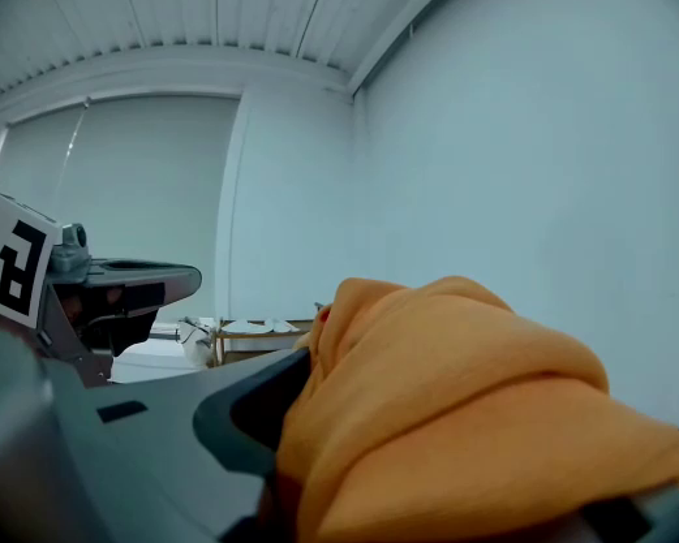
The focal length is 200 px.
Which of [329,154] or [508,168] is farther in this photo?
[329,154]

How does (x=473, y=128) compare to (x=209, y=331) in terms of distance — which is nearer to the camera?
(x=473, y=128)

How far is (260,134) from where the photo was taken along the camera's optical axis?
1.286 metres

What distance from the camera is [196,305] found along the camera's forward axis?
139.2cm

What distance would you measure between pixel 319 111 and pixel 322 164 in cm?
55.4

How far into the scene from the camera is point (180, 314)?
4.426ft

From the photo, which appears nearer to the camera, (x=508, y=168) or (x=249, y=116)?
(x=508, y=168)

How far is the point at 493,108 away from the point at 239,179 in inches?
63.05

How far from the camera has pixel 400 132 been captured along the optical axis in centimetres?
108.1

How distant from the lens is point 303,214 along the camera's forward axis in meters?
1.468

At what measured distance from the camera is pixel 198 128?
123.7 centimetres

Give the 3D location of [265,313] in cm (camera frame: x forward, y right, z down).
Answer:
(142.1, -55.2, 31.7)

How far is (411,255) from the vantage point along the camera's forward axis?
106.3cm

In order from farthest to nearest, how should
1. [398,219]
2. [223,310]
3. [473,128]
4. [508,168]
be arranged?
[223,310] → [398,219] → [473,128] → [508,168]

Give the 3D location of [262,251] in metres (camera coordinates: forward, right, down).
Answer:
(1.385, -0.564, -0.136)

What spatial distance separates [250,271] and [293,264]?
12.61 inches

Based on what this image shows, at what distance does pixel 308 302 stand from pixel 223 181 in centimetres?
112.6

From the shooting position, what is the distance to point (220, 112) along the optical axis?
4.213 ft

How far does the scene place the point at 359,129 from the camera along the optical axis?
1.472 meters

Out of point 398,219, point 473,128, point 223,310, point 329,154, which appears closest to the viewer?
point 473,128

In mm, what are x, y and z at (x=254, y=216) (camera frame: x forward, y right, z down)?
(1345, -626, -393)

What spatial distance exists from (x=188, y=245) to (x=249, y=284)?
0.618 m

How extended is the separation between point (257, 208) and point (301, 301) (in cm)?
77.6
